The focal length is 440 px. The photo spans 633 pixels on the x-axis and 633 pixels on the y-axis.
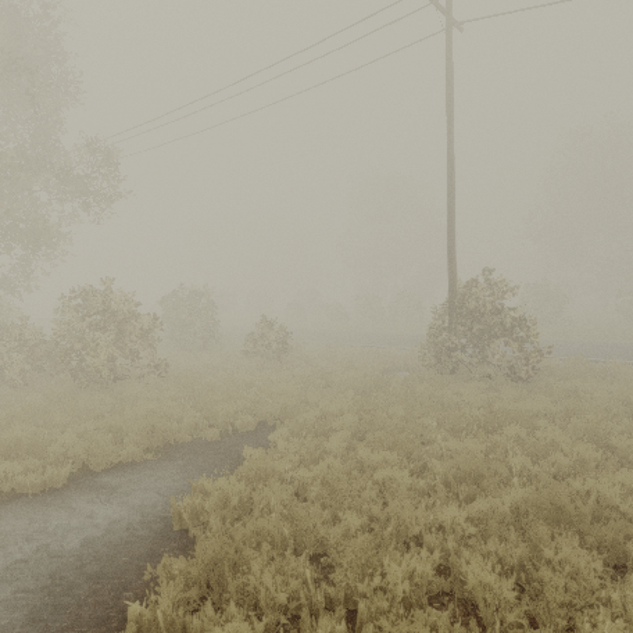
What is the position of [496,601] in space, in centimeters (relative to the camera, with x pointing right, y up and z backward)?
(164, -262, -421)

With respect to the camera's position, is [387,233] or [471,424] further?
[387,233]

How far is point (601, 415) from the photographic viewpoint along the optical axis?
10.0m

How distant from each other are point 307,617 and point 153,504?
3804mm

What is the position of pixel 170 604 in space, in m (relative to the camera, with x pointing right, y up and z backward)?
(-1.36, -2.66, -4.05)

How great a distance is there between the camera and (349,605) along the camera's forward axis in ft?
15.1

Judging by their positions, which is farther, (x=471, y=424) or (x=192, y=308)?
(x=192, y=308)

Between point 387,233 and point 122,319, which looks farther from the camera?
point 387,233

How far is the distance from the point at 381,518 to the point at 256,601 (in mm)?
1852

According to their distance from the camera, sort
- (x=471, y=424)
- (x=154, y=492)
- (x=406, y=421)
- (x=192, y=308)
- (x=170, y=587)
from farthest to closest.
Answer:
(x=192, y=308) > (x=406, y=421) > (x=471, y=424) > (x=154, y=492) > (x=170, y=587)

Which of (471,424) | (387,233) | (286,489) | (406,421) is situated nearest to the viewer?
(286,489)

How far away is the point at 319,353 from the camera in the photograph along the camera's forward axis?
2001 cm

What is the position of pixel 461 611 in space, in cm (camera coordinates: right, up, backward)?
(145, -298, -460)

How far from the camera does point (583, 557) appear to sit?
462cm

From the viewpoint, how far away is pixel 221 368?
17.1 m

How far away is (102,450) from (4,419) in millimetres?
4156

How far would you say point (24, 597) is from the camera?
186 inches

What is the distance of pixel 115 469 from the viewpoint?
26.7 feet

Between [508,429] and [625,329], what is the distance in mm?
25314

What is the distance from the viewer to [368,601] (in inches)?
165
